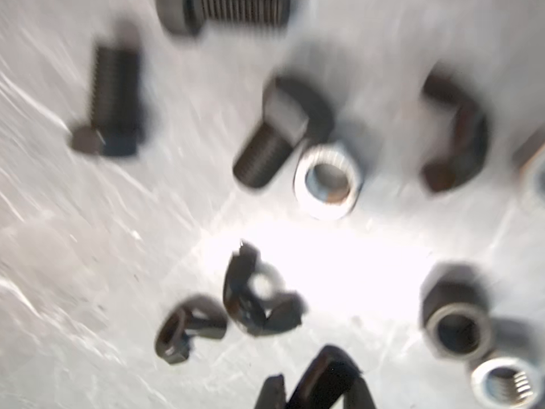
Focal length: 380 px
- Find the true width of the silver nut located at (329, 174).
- 25 mm
